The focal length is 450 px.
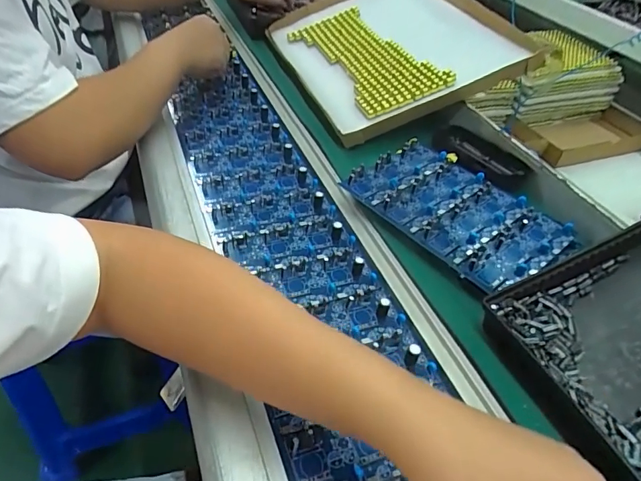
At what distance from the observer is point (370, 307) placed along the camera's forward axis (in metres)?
0.38

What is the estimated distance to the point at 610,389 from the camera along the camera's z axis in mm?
324

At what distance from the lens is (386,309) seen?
0.38m

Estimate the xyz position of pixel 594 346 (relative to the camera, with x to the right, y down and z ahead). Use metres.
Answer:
(0.201, 0.078, 0.342)

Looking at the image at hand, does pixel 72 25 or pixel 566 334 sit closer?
pixel 566 334

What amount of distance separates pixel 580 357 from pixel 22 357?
0.37 m

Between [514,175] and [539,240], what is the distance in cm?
8.3

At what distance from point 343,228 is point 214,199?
0.447 feet

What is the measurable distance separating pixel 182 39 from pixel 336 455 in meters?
0.47

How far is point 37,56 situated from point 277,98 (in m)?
0.29

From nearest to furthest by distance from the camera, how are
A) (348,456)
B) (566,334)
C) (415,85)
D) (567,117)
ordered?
(348,456) < (566,334) < (415,85) < (567,117)

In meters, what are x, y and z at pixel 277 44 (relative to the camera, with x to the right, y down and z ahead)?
(-0.065, -0.293, 0.669)

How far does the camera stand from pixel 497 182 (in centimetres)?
46.5

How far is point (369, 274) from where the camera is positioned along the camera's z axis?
407mm

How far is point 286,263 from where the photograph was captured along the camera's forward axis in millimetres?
411

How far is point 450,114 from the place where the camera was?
534 mm

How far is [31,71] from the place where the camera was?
14.77 inches

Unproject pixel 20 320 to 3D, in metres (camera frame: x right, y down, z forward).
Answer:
(-0.154, 0.041, 0.222)

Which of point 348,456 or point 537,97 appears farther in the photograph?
point 537,97

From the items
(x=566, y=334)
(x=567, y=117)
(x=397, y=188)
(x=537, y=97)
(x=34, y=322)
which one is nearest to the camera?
(x=34, y=322)

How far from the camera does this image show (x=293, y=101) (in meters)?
0.58

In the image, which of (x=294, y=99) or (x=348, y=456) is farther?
(x=294, y=99)

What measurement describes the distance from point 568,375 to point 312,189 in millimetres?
279
